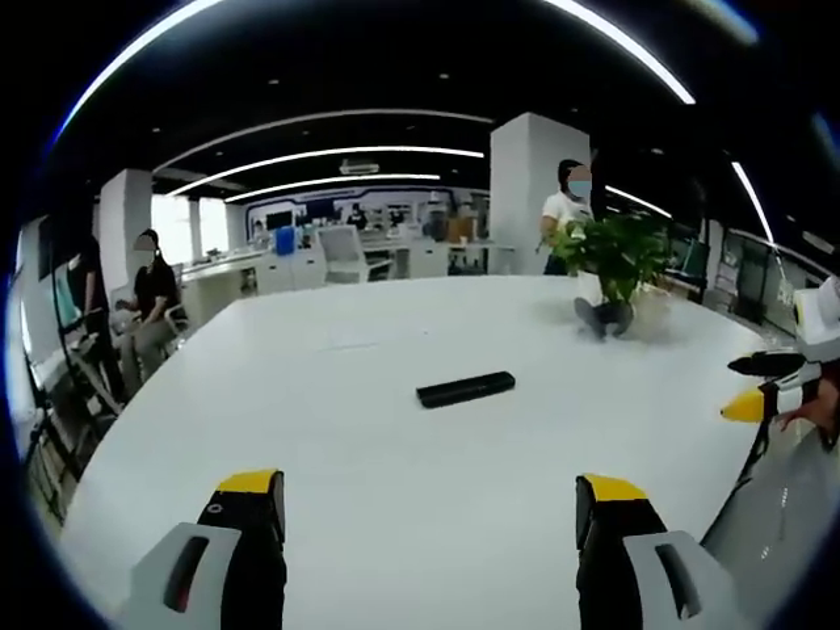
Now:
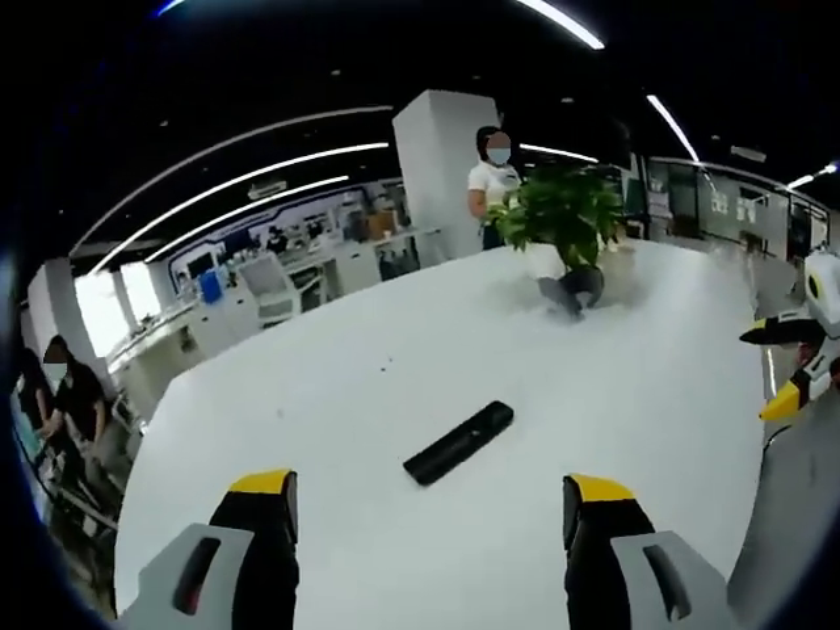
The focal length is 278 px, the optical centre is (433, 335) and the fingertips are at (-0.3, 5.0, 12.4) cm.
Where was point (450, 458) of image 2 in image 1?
[455, 396]
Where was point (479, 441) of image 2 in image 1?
[483, 392]
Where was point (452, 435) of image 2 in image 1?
[462, 382]
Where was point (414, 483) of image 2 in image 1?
[419, 405]
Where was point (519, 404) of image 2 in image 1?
[523, 379]
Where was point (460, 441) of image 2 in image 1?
[467, 387]
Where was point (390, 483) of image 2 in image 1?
[399, 403]
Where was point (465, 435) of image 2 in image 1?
[473, 385]
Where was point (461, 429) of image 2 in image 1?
[471, 381]
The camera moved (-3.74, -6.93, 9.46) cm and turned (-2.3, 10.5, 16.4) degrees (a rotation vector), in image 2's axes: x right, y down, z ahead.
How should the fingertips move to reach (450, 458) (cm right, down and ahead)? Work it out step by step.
Same point in image 1: (455, 396)
Lens distortion: too large to triangulate
Depth ≈ 29.1 cm
Right of the camera ≈ 1.9 cm
Down from the camera ≈ 13.8 cm
Offset = (right, down, depth) - fingertips = (1.9, 13.8, 29.1) - (-0.3, 5.0, 12.4) = (2.2, 8.8, 16.7) cm
Between the fingers? no
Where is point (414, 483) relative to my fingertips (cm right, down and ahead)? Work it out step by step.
Same point in image 1: (419, 405)
Lens distortion: too large to triangulate
Depth ≈ 27.6 cm
Right of the camera ≈ -2.2 cm
Down from the camera ≈ 16.3 cm
Offset = (right, down, depth) - fingertips = (-2.2, 16.3, 27.6) - (-0.3, 5.0, 12.4) = (-1.9, 11.3, 15.2) cm
Between the fingers? no
